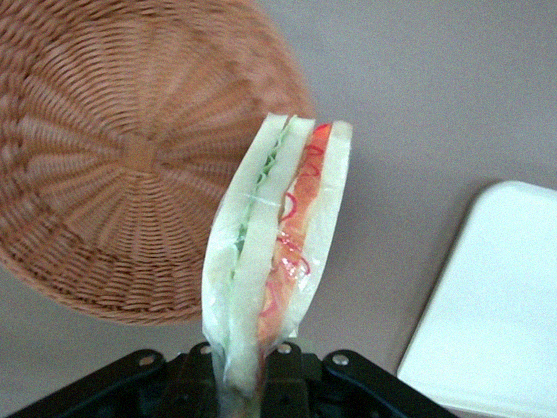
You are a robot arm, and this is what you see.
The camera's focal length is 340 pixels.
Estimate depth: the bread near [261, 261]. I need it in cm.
About 12.4 centimeters.
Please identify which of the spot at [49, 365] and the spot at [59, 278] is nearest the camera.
The spot at [59, 278].
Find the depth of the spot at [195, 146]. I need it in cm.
About 29.1 centimeters.
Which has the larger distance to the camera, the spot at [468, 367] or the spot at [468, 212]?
The spot at [468, 367].
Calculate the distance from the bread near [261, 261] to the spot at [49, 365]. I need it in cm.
About 39.9 centimeters.
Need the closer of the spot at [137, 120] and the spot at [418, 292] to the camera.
The spot at [137, 120].
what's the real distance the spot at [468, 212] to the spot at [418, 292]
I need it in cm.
About 9.6 centimeters.
